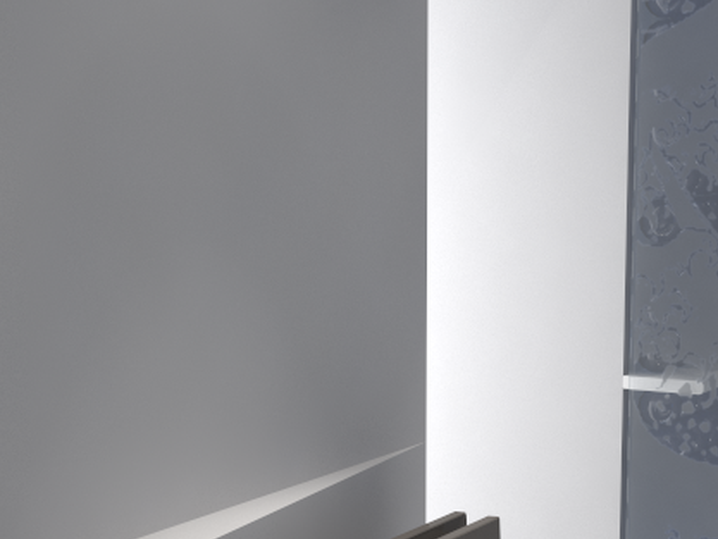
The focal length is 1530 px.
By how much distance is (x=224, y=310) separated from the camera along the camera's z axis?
7.14 feet

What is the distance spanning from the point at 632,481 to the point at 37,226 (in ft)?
6.76

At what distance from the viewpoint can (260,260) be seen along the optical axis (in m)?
2.25

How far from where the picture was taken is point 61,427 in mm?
1874

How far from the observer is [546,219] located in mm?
3629

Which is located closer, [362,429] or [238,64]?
[238,64]

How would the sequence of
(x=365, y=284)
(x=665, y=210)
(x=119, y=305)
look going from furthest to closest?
(x=665, y=210) → (x=365, y=284) → (x=119, y=305)

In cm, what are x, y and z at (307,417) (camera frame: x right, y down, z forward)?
(-8, 23, 238)

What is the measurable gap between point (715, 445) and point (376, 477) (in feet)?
3.89

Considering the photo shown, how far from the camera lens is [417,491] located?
270cm

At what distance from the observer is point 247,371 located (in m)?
2.23

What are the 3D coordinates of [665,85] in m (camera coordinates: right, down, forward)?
(0.66, -0.40, 3.45)

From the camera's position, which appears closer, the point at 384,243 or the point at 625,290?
the point at 384,243

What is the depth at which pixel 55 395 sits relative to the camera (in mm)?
1863

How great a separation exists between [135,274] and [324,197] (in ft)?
1.59

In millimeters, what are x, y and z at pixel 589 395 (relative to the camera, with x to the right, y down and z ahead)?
(532, 293, 3601)

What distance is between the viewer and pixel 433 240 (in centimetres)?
378

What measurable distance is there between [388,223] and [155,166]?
2.10 feet

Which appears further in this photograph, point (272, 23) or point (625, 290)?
point (625, 290)

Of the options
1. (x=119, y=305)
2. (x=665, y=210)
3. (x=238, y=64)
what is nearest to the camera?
(x=119, y=305)

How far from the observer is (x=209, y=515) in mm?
2149

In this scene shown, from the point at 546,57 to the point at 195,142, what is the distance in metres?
1.67

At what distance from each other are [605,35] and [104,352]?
1.92 metres
